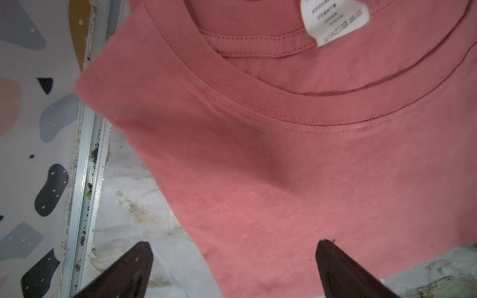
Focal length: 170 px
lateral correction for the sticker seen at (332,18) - Right.
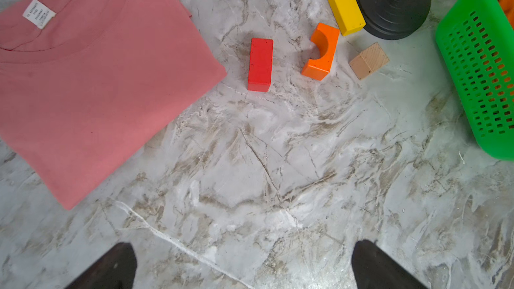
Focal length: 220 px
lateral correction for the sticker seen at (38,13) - Left.
